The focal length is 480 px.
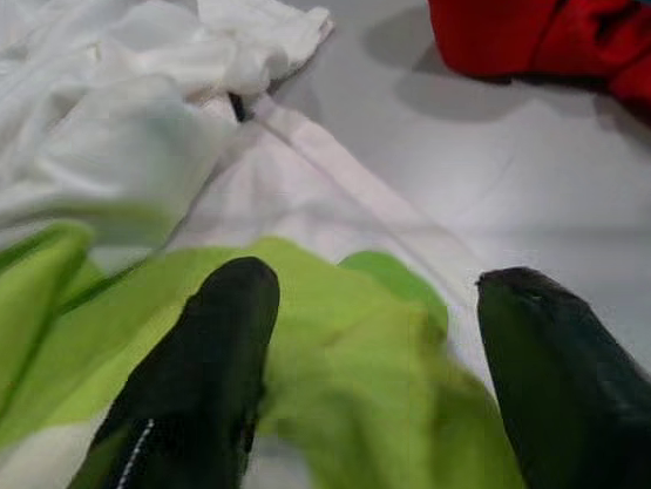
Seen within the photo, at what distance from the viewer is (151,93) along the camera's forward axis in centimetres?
13.9

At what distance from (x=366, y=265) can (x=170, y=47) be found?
143 mm

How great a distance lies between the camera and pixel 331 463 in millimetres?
88

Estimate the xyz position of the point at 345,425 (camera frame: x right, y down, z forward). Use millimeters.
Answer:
(4, 35, 90)

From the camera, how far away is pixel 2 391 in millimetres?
110

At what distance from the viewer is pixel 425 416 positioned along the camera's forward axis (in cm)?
9.0

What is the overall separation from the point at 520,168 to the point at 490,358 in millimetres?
121

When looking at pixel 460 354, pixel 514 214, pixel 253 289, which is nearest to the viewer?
pixel 253 289

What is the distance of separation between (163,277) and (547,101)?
0.182 meters

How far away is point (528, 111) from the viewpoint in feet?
0.689

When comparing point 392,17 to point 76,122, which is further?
point 392,17

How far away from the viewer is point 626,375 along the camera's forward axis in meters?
0.060

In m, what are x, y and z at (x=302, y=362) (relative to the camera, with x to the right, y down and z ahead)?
(-0.005, 0.026, 0.102)

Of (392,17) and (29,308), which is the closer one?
(29,308)

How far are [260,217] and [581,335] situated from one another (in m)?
0.129

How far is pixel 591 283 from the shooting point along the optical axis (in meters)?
0.145

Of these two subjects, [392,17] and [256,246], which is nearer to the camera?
[256,246]

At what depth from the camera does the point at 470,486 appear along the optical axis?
0.080m

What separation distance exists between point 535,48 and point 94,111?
0.195m

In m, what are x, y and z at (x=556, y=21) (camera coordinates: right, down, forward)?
(0.107, -0.103, 0.216)

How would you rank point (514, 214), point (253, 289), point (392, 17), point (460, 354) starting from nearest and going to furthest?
point (253, 289), point (460, 354), point (514, 214), point (392, 17)

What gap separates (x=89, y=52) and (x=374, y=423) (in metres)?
0.186

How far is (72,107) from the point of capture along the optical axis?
0.500 feet
